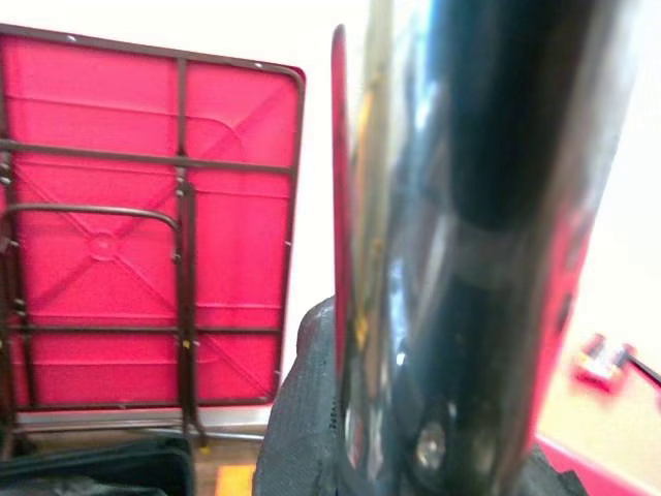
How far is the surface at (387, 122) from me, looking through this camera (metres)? Around 0.071 metres.
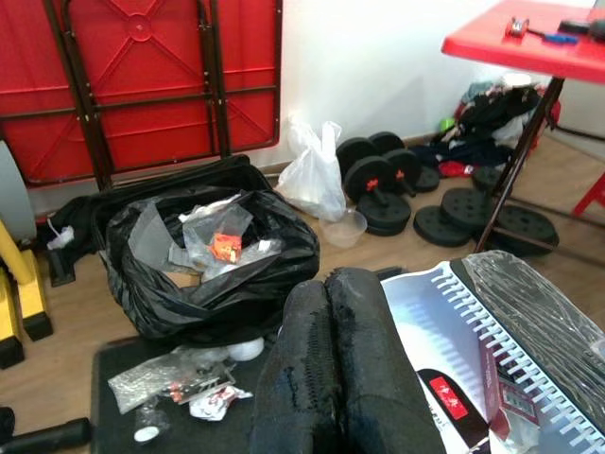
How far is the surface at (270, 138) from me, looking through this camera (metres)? Around 1.412 metres.
